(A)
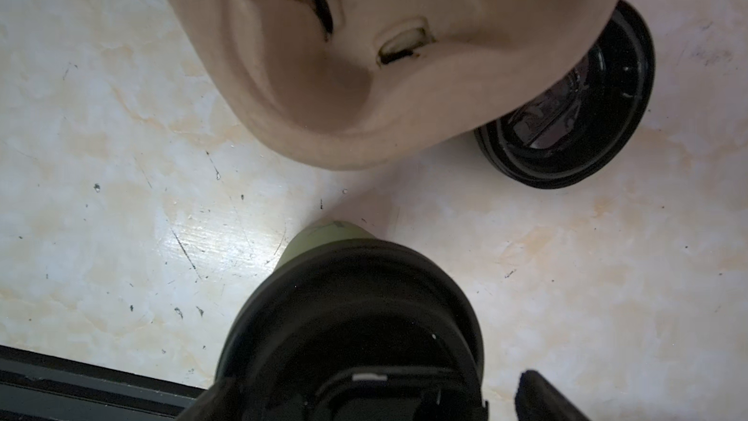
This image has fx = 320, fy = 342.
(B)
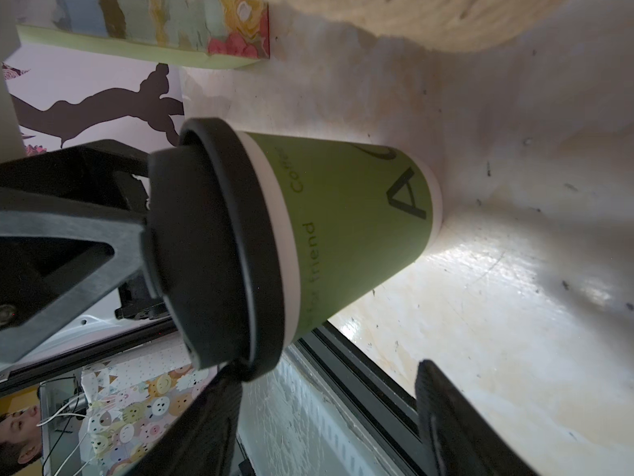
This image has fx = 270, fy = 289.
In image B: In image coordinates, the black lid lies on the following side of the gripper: left.
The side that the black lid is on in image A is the right.
